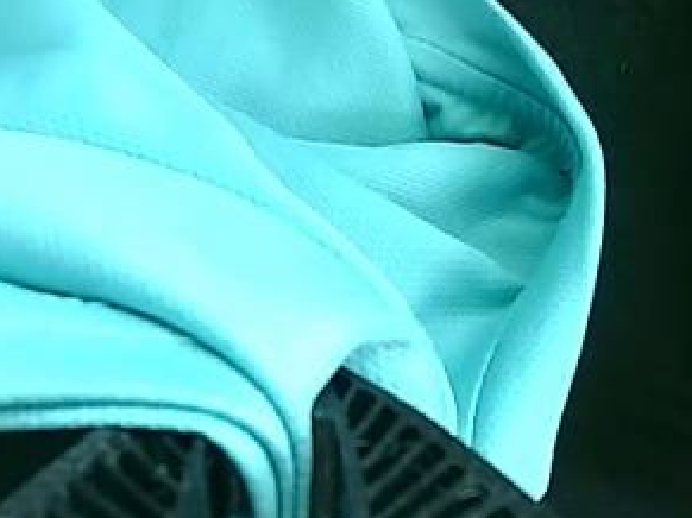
Comparing the surface at (307, 481) and the surface at (590, 43), the more distant object is the surface at (590, 43).
From the camera's viewpoint, the closer of the surface at (467, 10) and the surface at (628, 381) is the surface at (467, 10).
Looking through the camera, the surface at (607, 172) is about 26 centimeters away.
The surface at (231, 24) and the surface at (155, 333) differ in depth, and the closer of them is the surface at (155, 333).
